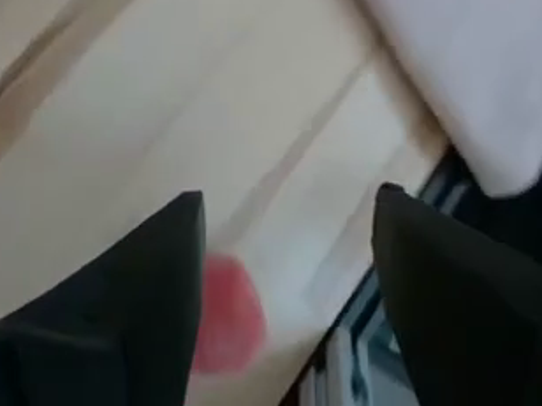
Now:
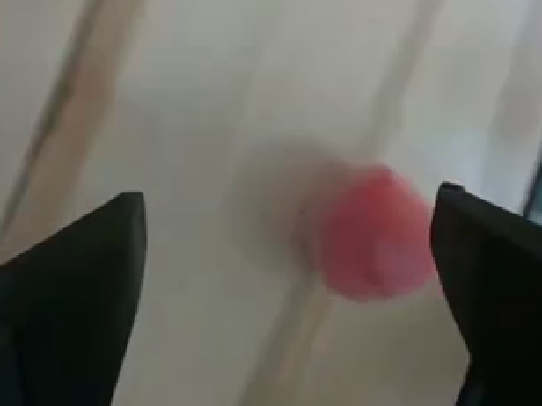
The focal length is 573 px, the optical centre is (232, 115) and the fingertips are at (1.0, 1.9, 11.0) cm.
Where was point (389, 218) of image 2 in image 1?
[228, 307]
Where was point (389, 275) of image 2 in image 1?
[217, 354]
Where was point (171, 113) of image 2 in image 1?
[71, 159]
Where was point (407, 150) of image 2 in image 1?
[257, 251]
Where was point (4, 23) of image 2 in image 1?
out of view
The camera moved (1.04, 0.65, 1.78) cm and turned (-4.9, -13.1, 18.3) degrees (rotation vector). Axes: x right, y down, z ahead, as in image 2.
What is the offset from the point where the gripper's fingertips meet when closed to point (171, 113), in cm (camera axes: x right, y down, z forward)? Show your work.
In image 1: (71, 159)
Lens distortion: small
Without the rotation = (71, 159) rotated by (4.9, 13.1, -18.3) degrees = (218, 136)
Disparity in x = 218 − 171 = 47 px
Pixels from centre = 218 − 232 = -14 px
Depth = (focal length × move right − pixels from centre × move ahead) ÷ disparity = (573 × 1.04 − (-14) × 1.78) ÷ 47 = (595.92 − (-24.92)) ÷ 47 = 620.84 ÷ 47 = 13.2 cm
Right of the camera = (x − centre x) × depth ÷ focal length = (171 − 232) × 13.2 ÷ 573 = -1.4 cm
Down from the camera = (y − centre y) × depth ÷ focal length = (113 − 115) × 13.2 ÷ 573 = 0.0 cm
Offset = (right, down, depth) − fingertips = (-1.4, 0.0, 13.2) − (1.0, 1.9, 11.0) = (-2.4, -1.9, 2.2) cm
Would closing now pinch that exact spot? no
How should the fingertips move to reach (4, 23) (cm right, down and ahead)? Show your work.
In image 1: out of view, so can't triangulate
Estimated depth ≈ 12.1 cm
Right of the camera = (x − centre x) × depth ÷ focal length = (4 − 232) × 12.1 ÷ 573 = -4.8 cm
Down from the camera = (y − centre y) × depth ÷ focal length = (23 − 115) × 12.1 ÷ 573 = -1.9 cm
Offset = (right, down, depth) − fingertips = (-4.8, -1.9, 12.1) − (1.0, 1.9, 11.0) = (-5.8, -3.8, 1.1) cm
Would closing now pinch that exact spot? no
